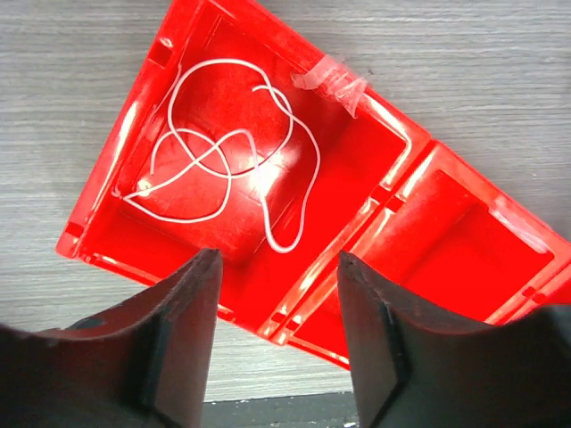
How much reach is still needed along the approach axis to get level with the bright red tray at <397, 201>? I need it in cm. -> Looks like 3.2 centimeters.
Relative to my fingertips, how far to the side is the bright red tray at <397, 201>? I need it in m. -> Best guess: 0.057 meters right.
